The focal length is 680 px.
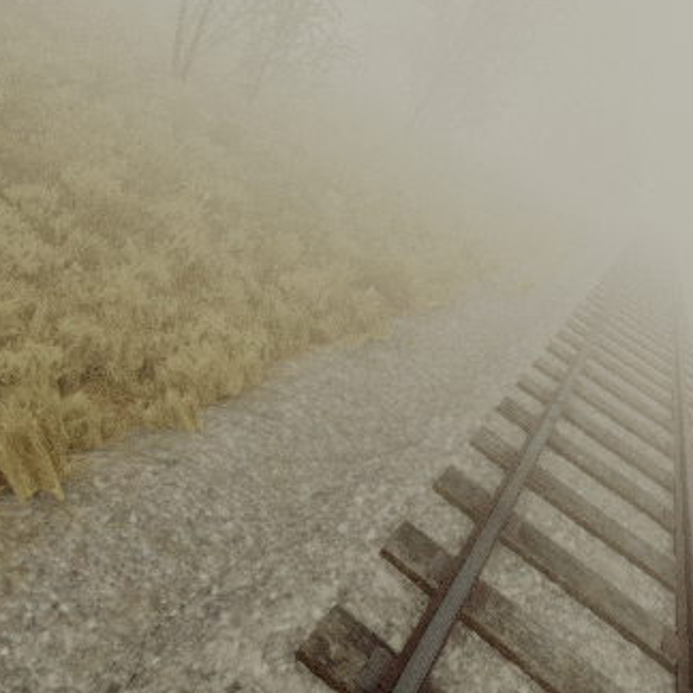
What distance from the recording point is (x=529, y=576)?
4.69 metres

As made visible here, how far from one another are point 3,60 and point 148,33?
8.19 metres

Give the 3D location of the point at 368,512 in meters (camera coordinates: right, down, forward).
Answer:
(0.15, 1.05, 4.47)

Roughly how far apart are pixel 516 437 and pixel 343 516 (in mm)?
2686

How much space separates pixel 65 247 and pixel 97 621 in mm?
3966

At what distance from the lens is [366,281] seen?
9.66 meters

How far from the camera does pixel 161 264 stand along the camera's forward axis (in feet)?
21.1

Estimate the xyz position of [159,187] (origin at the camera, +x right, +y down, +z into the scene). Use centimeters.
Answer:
(-230, -199, 849)

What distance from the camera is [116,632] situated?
3.15 m

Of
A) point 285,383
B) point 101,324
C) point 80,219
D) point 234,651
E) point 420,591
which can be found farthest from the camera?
point 80,219

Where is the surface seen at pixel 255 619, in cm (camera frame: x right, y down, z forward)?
(-42, 128, 337)

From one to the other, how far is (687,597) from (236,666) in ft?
12.4

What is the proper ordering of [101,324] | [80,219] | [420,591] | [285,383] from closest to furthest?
[420,591] → [101,324] → [285,383] → [80,219]

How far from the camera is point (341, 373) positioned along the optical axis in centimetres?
627

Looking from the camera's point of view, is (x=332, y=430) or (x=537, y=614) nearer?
(x=537, y=614)

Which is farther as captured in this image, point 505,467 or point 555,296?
point 555,296

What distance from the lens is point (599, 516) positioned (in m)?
5.79

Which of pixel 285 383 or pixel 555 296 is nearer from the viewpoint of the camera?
pixel 285 383

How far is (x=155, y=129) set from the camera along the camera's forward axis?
10570 mm

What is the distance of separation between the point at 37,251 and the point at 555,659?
16.7 feet

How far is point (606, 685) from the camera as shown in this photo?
4.03m

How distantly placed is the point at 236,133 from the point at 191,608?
32.4ft
